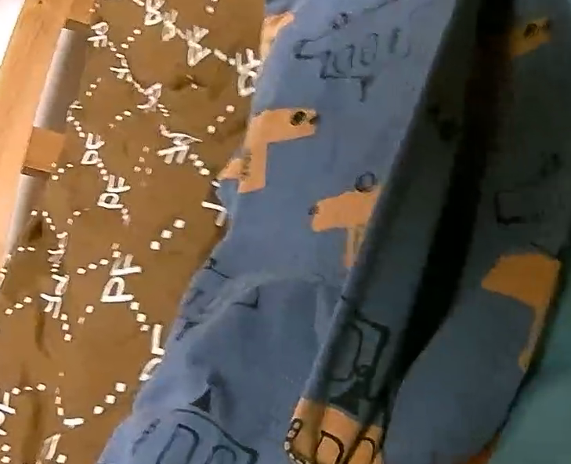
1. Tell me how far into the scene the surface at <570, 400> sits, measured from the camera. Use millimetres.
136 millimetres
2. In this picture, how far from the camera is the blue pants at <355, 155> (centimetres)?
24.9 centimetres
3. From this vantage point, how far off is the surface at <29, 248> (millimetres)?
453 millimetres
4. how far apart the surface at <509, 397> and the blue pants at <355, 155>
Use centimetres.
13.1 centimetres
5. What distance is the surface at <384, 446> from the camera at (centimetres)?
15.4 centimetres
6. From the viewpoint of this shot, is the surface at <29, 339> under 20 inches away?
yes
